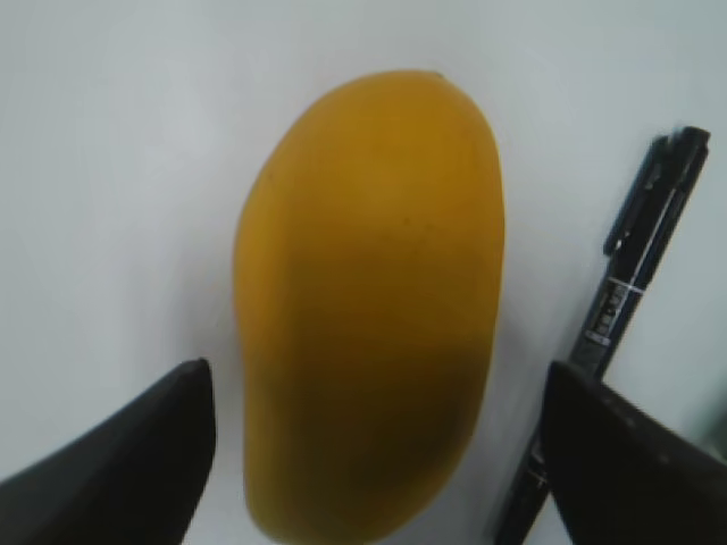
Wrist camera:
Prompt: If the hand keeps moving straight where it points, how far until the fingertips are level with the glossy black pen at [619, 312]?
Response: About 4 centimeters.

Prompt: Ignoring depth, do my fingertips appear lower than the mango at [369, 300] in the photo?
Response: Yes.

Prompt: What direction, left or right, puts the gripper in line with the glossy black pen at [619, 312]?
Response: Right.

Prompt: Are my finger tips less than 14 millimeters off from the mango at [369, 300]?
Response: No.

